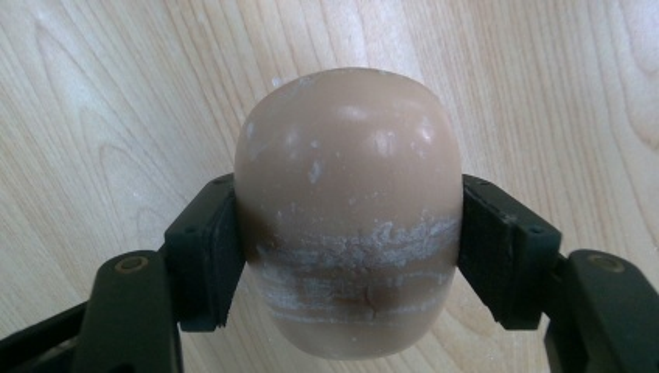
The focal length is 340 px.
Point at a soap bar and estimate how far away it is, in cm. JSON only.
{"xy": [348, 174], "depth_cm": 6.3}
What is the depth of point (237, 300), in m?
0.156
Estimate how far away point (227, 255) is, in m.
0.073
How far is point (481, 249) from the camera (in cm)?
7.8
